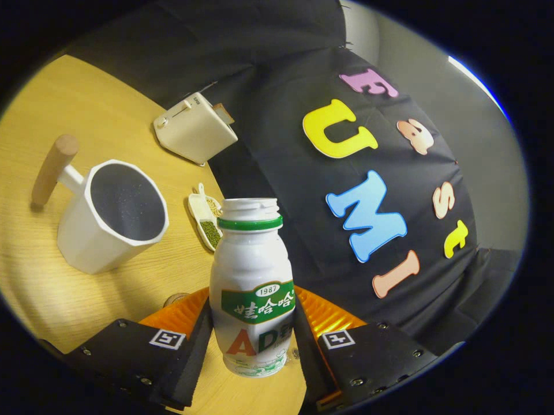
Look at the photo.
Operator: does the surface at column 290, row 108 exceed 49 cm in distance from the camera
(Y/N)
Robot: Y
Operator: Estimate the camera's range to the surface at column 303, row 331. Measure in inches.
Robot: approximately 3.3 in
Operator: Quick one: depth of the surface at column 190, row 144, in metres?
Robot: approximately 0.406 m
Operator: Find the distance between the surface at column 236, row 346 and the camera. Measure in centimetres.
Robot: approximately 8.8 cm
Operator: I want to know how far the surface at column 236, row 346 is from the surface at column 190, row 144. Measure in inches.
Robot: approximately 18.3 in
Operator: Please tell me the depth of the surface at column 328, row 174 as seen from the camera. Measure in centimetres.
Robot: approximately 69.5 cm
